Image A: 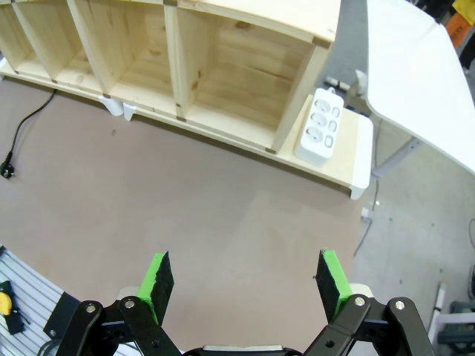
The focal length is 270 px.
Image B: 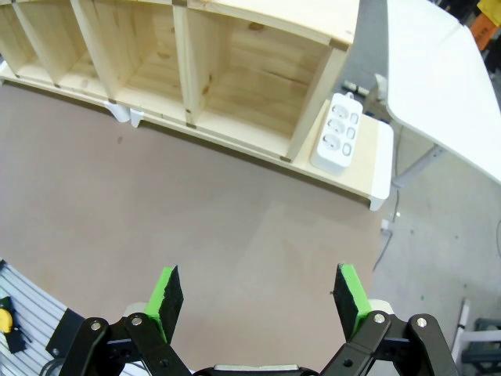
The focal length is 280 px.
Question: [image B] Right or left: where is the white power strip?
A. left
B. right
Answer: B.

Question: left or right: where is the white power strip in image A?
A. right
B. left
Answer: A.

